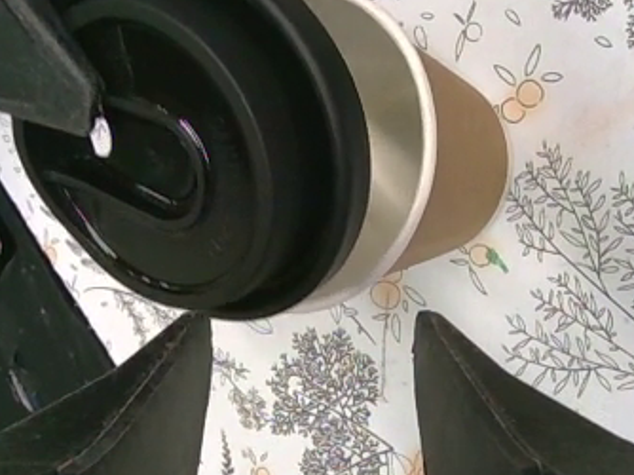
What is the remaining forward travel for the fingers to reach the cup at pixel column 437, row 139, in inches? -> 2.0
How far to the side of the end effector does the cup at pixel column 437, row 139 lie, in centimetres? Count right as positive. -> 3.0
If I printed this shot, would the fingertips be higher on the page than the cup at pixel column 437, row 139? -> no
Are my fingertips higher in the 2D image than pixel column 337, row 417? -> yes
